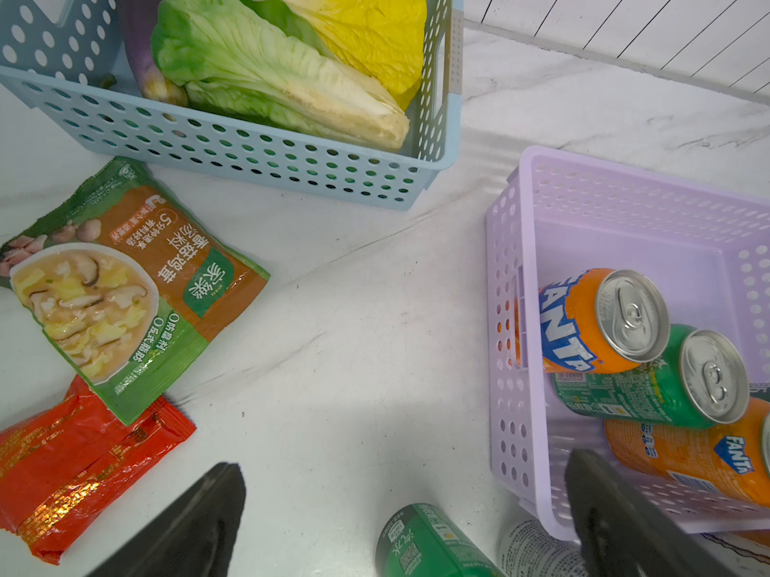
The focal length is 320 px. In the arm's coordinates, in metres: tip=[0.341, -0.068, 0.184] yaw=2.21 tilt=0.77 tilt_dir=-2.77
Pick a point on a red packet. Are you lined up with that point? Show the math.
Red packet: pixel (47, 473)
Where the gripper would land if lowered straight down: (332, 417)
Offset right in the picture ≈ -0.167 m
Offset up in the picture ≈ -0.023 m
Picture right, in the arm's axes = (cos(yaw), sin(yaw)) = (cos(2.21), sin(2.21)) = (-0.597, 0.803)
Picture up, in the arm's axes = (-sin(yaw), cos(yaw)) = (-0.803, -0.597)
Move = offset right × picture right + offset up × picture up = -0.167 × (-0.597, 0.803) + (-0.023) × (-0.803, -0.597) = (0.118, -0.120) m
New position = tip + move = (0.341, -0.068) + (0.118, -0.120) = (0.459, -0.188) m
Length of the move = √(0.118² + (-0.120)²) = 0.168 m
Lined up (within 0.02 m)? 0.168 ≥ 0.02, so no
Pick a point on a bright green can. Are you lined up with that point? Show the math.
Bright green can: pixel (689, 389)
Where the gripper would land if lowered straight down: (332, 417)
Offset right in the picture ≈ 0.202 m
Offset up in the picture ≈ 0.019 m
Picture right, in the arm's axes = (cos(yaw), sin(yaw)) = (cos(2.21), sin(2.21)) = (-0.597, 0.803)
Picture up, in the arm's axes = (-sin(yaw), cos(yaw)) = (-0.803, -0.597)
Move = offset right × picture right + offset up × picture up = 0.202 × (-0.597, 0.803) + 0.019 × (-0.803, -0.597) = (-0.136, 0.151) m
New position = tip + move = (0.341, -0.068) + (-0.136, 0.151) = (0.205, 0.083) m
Length of the move = √((-0.136)² + 0.151²) = 0.203 m
Lined up (within 0.02 m)? 0.203 ≥ 0.02, so no
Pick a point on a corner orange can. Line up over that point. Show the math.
Corner orange can: pixel (606, 327)
Where the gripper would land if lowered straight down: (332, 417)
Offset right in the picture ≈ 0.147 m
Offset up in the picture ≈ 0.054 m
Picture right, in the arm's axes = (cos(yaw), sin(yaw)) = (cos(2.21), sin(2.21)) = (-0.597, 0.803)
Picture up, in the arm's axes = (-sin(yaw), cos(yaw)) = (-0.803, -0.597)
Move = offset right × picture right + offset up × picture up = 0.147 × (-0.597, 0.803) + 0.054 × (-0.803, -0.597) = (-0.131, 0.086) m
New position = tip + move = (0.341, -0.068) + (-0.131, 0.086) = (0.210, 0.018) m
Length of the move = √((-0.131)² + 0.086²) = 0.157 m
Lined up before moving (within 0.02 m)? 0.157 ≥ 0.02, so no
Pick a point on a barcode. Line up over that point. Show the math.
Barcode: pixel (699, 483)
Where the gripper would land if lowered straight down: (332, 417)
Offset right in the picture ≈ 0.250 m
Offset up in the picture ≈ -0.041 m
Picture right, in the arm's axes = (cos(yaw), sin(yaw)) = (cos(2.21), sin(2.21)) = (-0.597, 0.803)
Picture up, in the arm's axes = (-sin(yaw), cos(yaw)) = (-0.803, -0.597)
Move = offset right × picture right + offset up × picture up = 0.250 × (-0.597, 0.803) + (-0.041) × (-0.803, -0.597) = (-0.116, 0.225) m
New position = tip + move = (0.341, -0.068) + (-0.116, 0.225) = (0.225, 0.157) m
Length of the move = √((-0.116)² + 0.225²) = 0.253 m
Lined up before moving (within 0.02 m)? 0.253 ≥ 0.02, so no
